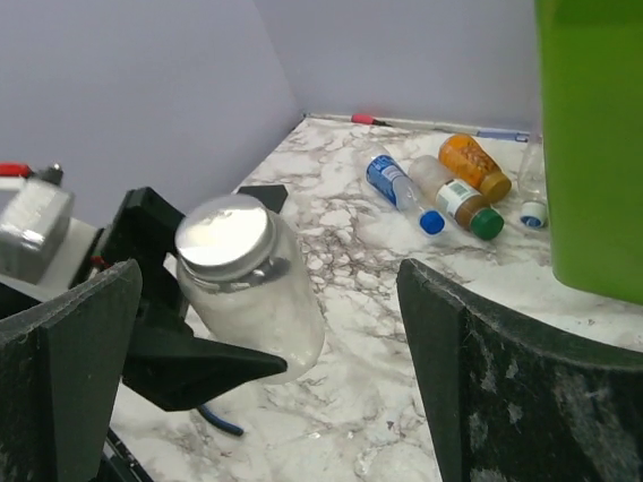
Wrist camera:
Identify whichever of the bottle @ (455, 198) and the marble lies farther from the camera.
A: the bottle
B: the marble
A
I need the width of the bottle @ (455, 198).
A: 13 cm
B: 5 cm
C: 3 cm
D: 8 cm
B
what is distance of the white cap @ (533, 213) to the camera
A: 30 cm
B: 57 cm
B
